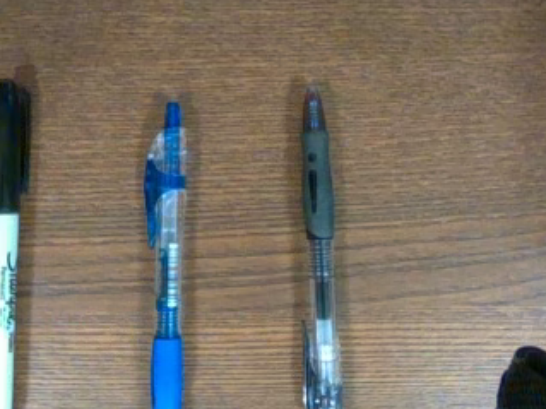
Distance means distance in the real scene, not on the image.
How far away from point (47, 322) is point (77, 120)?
0.080 meters

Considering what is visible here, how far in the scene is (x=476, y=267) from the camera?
222mm

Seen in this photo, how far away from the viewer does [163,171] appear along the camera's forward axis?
0.206 metres

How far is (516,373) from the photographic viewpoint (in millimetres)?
95

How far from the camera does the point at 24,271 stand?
21.2 cm

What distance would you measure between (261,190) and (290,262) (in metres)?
0.030

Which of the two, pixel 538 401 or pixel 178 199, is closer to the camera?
pixel 538 401

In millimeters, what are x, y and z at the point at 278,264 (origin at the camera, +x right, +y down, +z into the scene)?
(2, 23, 217)

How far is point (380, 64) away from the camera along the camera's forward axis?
21.8cm

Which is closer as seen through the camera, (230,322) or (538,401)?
(538,401)

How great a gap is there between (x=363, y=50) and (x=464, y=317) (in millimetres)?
111

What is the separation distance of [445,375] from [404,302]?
0.033 metres

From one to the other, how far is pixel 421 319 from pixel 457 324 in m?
0.014

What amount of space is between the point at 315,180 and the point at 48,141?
0.343ft

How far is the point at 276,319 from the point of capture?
21.8 centimetres

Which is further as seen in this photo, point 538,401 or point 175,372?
point 175,372

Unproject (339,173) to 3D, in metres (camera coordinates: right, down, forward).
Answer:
(0.026, -0.012, 0.218)

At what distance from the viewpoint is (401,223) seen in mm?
220

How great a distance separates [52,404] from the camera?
0.701ft

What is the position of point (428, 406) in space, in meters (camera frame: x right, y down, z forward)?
(0.060, 0.078, 0.222)

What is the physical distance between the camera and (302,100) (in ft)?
0.711
